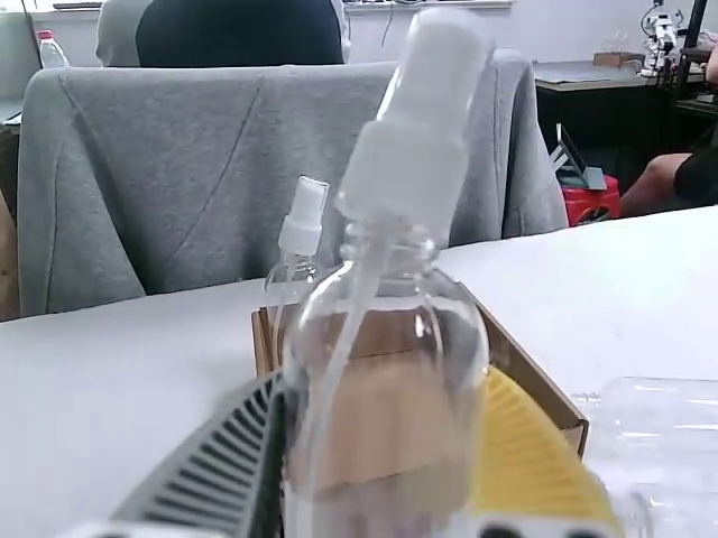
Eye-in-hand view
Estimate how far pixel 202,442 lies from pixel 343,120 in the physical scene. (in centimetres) Roughly 38.2 cm.
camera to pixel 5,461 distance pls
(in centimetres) Maybe 29.8 cm.
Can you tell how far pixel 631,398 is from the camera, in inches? Pixel 631,398 sits about 12.7 in away.
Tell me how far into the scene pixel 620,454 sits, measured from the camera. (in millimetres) About 284 mm.
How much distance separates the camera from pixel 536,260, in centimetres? Its depth is about 49.0 cm.
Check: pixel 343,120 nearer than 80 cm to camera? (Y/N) Y.
